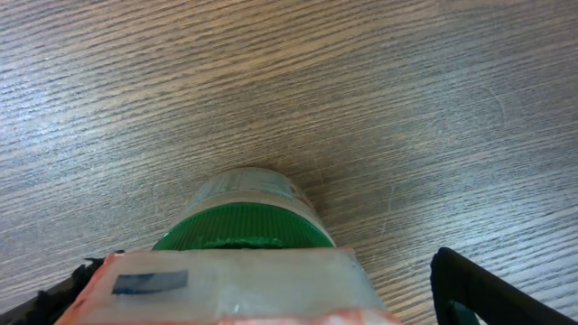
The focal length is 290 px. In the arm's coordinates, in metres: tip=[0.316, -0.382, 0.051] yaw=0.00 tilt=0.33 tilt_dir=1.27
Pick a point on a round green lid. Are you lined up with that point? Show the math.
Round green lid: pixel (236, 225)
Going straight down, the gripper lands at: (277, 211)
Gap right in the image ≈ -0.015 m
Gap up in the image ≈ 0.019 m, after correcting for the viewing angle (in raw pixels, the point is below the landing spot)
Image right, in the arm's axes = (cos(yaw), sin(yaw)) = (cos(0.00), sin(0.00)) = (1.000, 0.000)
Image up, in the arm's axes = (-sin(yaw), cos(yaw)) = (0.000, 1.000)
Move = gap right * image right + gap up * image up = -0.015 * (1.000, 0.000) + 0.019 * (0.000, 1.000) = (-0.015, 0.019) m
Goal = tip + move = (0.316, -0.382) + (-0.015, 0.019) = (0.301, -0.363) m
Length of the move = sqrt((-0.015)^2 + 0.019^2) = 0.024 m
Lined up (within 0.02 m)? 0.024 >= 0.02, so no
